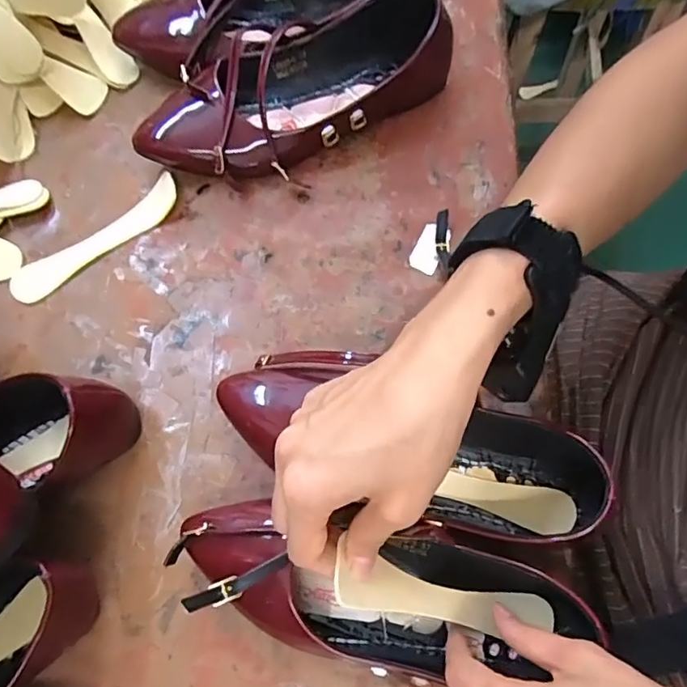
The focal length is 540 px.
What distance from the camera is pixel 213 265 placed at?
1.333 feet

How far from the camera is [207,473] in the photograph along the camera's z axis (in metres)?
0.35

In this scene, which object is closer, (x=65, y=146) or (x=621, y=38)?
(x=65, y=146)

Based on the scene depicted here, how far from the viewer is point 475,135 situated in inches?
17.31

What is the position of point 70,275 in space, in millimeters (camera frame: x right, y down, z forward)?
(-204, -49, 412)

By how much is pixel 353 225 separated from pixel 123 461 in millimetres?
238

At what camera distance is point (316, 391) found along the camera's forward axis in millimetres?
272

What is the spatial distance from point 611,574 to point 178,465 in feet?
1.01

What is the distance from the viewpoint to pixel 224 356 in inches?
15.05

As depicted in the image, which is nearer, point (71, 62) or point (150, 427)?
point (150, 427)

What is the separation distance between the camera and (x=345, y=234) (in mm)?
412

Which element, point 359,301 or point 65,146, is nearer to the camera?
point 359,301

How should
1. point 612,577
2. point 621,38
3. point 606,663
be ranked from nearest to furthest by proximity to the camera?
1. point 606,663
2. point 612,577
3. point 621,38

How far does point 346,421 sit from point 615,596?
0.26 metres

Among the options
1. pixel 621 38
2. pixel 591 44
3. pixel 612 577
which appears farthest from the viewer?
pixel 591 44

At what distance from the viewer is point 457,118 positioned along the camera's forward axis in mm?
448

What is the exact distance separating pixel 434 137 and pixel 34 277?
1.064 feet

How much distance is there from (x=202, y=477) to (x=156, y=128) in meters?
0.26

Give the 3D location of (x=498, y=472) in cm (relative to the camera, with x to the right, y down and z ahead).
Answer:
(10.0, 8.4, 33.7)

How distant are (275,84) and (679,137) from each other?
0.29 metres

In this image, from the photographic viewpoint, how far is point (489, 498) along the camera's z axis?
32.9 centimetres

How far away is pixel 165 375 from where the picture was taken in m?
0.38

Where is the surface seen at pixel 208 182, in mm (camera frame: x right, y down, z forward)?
(-104, -121, 429)
